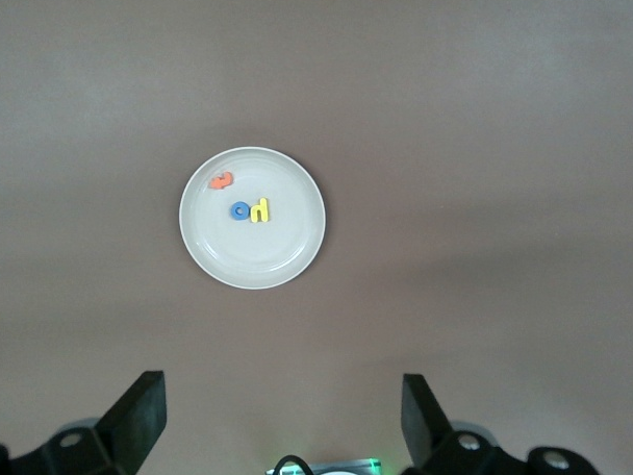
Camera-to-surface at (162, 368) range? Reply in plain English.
The surface at (162, 368) lies at roughly 0.629 m from the camera.
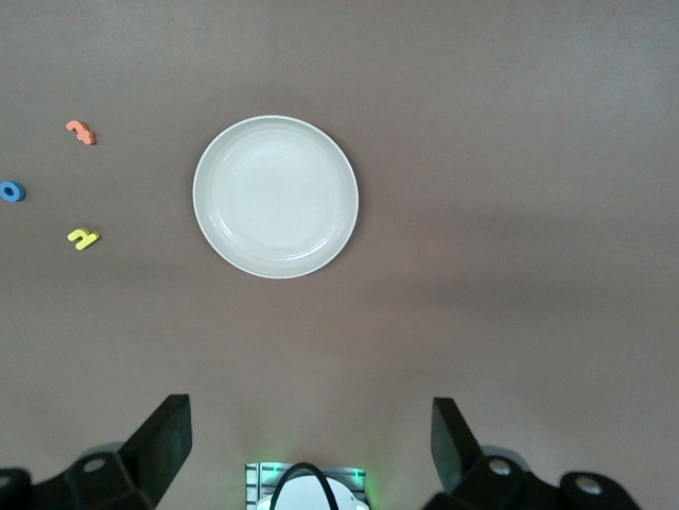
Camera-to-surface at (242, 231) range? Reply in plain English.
The surface at (242, 231) lies at roughly 0.525 m from the camera.
